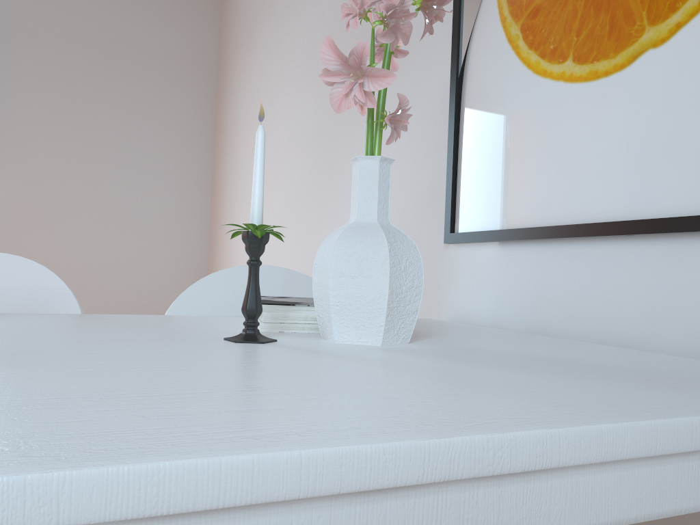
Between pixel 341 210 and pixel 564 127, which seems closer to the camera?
pixel 564 127

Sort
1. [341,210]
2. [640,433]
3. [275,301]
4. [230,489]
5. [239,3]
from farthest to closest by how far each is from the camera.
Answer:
[239,3], [341,210], [275,301], [640,433], [230,489]

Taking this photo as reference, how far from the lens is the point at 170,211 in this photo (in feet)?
10.7

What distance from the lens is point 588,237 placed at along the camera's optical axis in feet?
3.13

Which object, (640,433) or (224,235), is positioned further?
(224,235)

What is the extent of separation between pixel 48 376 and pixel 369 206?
0.45m

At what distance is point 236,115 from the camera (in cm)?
296

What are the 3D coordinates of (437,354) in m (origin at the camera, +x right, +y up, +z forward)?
(0.12, -0.11, 0.69)

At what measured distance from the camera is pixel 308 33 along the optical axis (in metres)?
2.13

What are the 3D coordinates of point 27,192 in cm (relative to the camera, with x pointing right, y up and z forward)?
(-150, 31, 299)

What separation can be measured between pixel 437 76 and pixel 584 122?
0.48 m

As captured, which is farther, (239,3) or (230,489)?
(239,3)

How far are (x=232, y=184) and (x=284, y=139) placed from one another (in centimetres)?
73

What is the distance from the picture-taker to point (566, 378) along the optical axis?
0.55 m

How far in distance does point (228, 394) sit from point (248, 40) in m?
2.68

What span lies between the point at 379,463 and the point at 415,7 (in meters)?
1.38

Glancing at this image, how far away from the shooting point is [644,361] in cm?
70

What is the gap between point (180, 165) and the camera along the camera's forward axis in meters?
3.30

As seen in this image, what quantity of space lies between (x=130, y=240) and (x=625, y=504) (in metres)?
3.07

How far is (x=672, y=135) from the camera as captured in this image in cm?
82

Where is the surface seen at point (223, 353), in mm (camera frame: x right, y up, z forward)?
(-110, -100, 616)

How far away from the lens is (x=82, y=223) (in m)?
3.09

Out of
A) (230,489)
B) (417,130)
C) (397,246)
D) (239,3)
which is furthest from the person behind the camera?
(239,3)
